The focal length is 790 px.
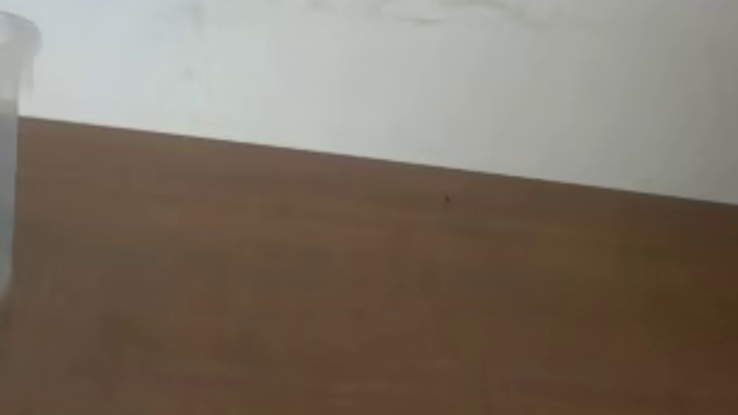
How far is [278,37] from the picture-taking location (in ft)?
1.90

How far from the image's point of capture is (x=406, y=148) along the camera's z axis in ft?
2.05

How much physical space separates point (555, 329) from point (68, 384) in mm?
265

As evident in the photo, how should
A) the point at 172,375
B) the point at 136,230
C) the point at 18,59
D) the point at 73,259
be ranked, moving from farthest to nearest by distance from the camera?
the point at 136,230
the point at 73,259
the point at 172,375
the point at 18,59

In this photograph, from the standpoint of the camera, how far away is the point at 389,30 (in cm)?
58.2

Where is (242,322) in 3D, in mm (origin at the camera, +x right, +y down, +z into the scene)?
(-67, 61, 408)

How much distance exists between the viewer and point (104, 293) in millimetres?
410

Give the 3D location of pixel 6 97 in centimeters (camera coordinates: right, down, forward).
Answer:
(-16.2, -4.9, 33.6)

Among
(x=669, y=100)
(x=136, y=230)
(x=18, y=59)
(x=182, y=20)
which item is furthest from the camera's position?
(x=669, y=100)

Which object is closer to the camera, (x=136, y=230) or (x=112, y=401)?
(x=112, y=401)

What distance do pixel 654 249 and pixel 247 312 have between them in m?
0.30

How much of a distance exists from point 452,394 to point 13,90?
0.822ft

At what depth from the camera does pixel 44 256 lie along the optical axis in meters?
0.43

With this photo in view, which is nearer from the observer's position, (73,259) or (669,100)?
(73,259)

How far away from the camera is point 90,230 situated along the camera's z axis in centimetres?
46.5

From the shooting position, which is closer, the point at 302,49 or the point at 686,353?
the point at 686,353

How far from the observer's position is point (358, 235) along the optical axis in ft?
1.68

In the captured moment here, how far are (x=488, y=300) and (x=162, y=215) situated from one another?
0.689 ft

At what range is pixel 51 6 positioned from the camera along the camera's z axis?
56.4cm

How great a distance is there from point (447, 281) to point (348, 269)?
0.199ft

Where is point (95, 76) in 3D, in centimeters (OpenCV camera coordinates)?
(-21.1, -10.1, 58.8)

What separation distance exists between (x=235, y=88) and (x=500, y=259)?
240 millimetres

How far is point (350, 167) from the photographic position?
1.990 ft
